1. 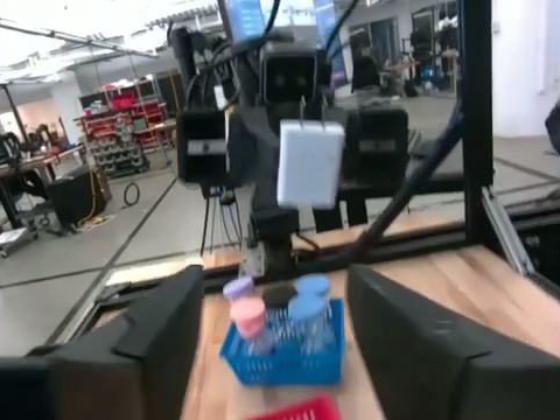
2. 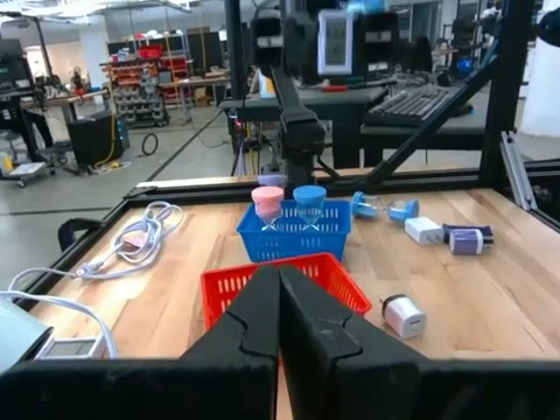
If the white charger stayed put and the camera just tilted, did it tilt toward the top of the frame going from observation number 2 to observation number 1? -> no
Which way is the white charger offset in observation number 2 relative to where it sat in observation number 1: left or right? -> right
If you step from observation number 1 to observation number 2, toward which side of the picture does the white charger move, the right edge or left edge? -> right edge
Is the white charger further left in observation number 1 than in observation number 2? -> yes
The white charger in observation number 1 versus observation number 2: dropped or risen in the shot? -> risen
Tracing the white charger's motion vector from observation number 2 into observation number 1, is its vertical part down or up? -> up
